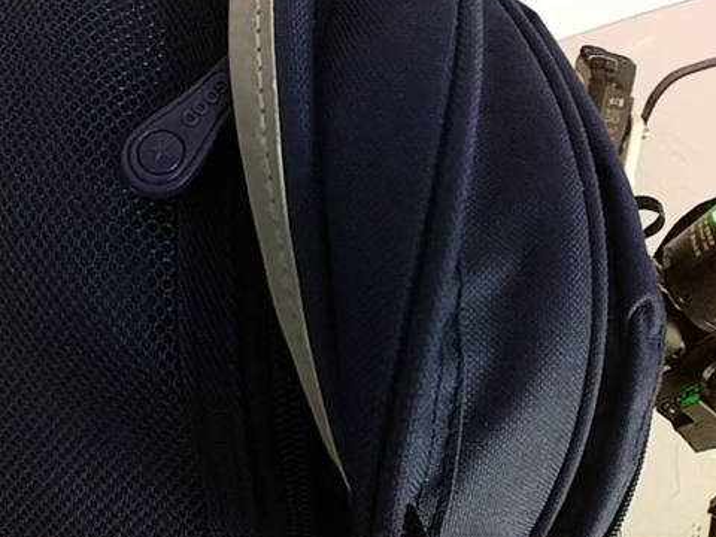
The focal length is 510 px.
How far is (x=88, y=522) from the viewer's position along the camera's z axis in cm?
8.2

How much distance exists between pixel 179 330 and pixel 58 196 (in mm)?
37

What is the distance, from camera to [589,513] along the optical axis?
93 mm

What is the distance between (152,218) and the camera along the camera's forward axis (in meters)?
0.090

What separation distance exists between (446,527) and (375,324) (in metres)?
0.040

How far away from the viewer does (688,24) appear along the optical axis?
565 mm

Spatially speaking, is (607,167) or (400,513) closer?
(400,513)

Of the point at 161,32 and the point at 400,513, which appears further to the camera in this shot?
the point at 161,32

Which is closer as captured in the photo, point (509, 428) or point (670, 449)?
point (509, 428)

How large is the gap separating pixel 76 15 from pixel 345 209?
0.256ft

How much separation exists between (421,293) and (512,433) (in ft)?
0.110

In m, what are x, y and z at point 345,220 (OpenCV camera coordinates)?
(-0.002, -0.008, 0.080)

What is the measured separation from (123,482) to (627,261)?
0.369 ft

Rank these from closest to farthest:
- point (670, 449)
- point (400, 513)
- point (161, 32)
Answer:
point (400, 513)
point (161, 32)
point (670, 449)

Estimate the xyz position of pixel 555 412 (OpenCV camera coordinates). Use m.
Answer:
(0.037, 0.027, 0.088)

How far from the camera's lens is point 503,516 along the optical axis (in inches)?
3.46

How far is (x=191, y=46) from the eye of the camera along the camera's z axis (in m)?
0.095

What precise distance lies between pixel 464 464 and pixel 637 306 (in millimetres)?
52

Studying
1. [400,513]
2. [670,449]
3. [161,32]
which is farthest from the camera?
[670,449]

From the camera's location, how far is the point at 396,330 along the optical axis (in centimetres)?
7.4

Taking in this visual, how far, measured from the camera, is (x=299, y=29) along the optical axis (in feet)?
0.269

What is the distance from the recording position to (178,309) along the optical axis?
0.294ft

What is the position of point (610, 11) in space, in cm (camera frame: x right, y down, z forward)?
(35.2, -36.3, 58.9)
